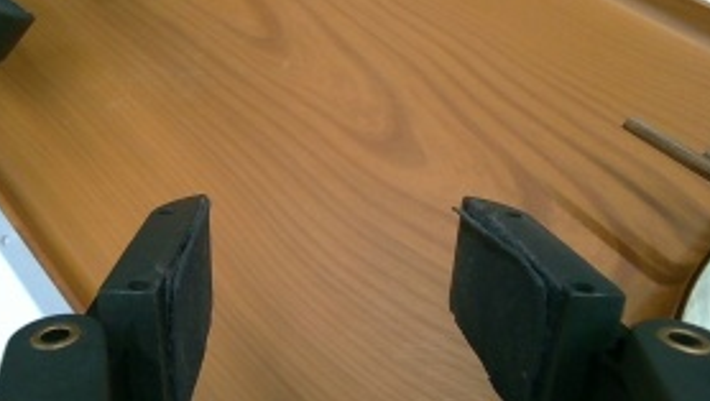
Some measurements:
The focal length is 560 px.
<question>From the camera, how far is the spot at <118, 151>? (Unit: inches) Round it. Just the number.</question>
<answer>7</answer>
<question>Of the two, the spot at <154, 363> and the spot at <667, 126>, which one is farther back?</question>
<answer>spot at <667, 126></answer>
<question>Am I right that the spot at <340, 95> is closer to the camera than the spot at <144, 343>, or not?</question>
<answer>No.</answer>
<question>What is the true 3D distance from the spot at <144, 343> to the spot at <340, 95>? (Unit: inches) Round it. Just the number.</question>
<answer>6</answer>
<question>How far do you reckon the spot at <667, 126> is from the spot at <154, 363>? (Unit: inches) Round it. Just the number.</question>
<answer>8</answer>
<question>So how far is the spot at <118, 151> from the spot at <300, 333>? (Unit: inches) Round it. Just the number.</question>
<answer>4</answer>
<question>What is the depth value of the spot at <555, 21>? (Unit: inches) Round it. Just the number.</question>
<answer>10</answer>
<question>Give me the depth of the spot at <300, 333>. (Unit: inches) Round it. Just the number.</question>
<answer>6</answer>
